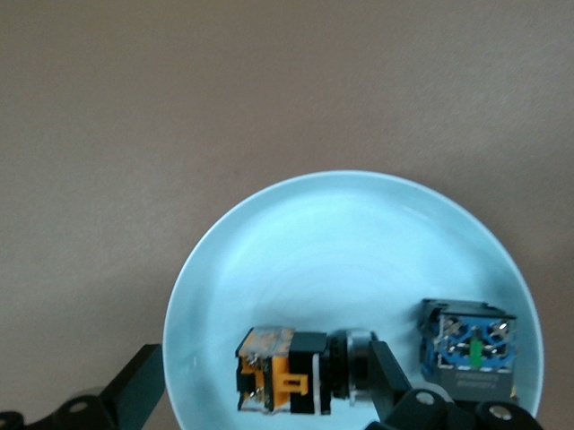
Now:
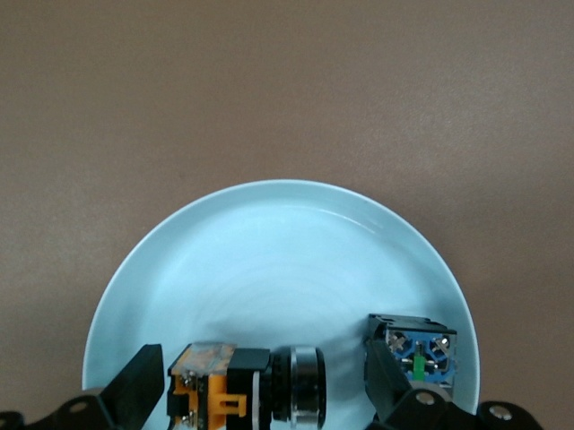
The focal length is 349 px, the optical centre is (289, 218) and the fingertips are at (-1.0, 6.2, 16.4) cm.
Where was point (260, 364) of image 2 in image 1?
[319, 347]
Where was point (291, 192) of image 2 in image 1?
[340, 182]
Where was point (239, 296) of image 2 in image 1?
[296, 283]
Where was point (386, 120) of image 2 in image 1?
[435, 102]
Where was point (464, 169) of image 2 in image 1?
[522, 147]
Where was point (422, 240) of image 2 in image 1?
[477, 225]
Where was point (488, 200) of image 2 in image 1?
[551, 178]
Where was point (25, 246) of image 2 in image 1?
[108, 243]
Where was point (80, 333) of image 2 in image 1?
[157, 318]
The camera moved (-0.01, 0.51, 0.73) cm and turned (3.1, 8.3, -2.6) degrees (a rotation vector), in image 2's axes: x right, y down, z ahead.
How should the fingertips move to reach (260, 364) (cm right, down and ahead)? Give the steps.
In image 1: (319, 347)
Lens distortion: small
With the camera's turn undone = (319, 347) rotated by (-3.1, -8.3, 2.6) degrees = (262, 369)
Disparity in y = 369 - 364 = 5 px, too small to triangulate
Depth ~ 14.7 cm
Right of the camera = (x - centre x) * depth / focal length = (260 - 289) * 14.7 / 349 = -1.2 cm
Down from the camera = (y - centre y) * depth / focal length = (364 - 218) * 14.7 / 349 = 6.1 cm
Offset = (right, down, depth) - fingertips = (-1.2, 6.1, 14.7) - (-1.0, 6.2, 16.4) = (-0.2, -0.1, -1.7) cm
Would the fingertips close on that exact spot? yes
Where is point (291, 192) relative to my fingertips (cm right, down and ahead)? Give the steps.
In image 1: (340, 182)
Lens distortion: small, but the point shifts too little to triangulate reliably
Depth ~ 16.9 cm
Right of the camera = (x - centre x) * depth / focal length = (291 - 289) * 16.9 / 349 = 0.1 cm
Down from the camera = (y - centre y) * depth / focal length = (192 - 218) * 16.9 / 349 = -1.3 cm
Offset = (right, down, depth) - fingertips = (0.1, -1.3, 16.9) - (-1.0, 6.2, 16.4) = (1.1, -7.5, 0.5) cm
Would the fingertips close on that exact spot? no
